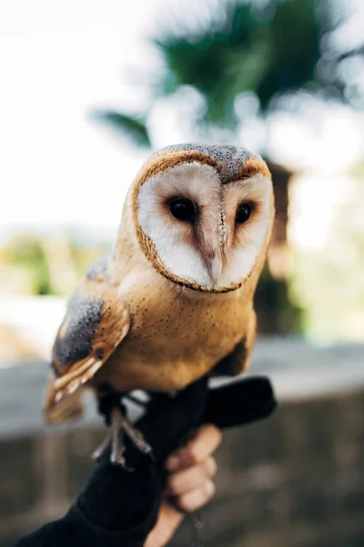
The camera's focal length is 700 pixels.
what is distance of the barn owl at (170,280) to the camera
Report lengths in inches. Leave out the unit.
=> 20.2
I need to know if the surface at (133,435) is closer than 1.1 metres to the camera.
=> yes
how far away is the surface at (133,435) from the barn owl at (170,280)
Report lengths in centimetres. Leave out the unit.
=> 17.8
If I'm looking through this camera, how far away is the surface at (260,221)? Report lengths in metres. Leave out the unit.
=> 0.522
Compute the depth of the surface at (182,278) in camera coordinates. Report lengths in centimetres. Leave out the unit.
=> 50.7
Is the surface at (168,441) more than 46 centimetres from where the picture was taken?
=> yes
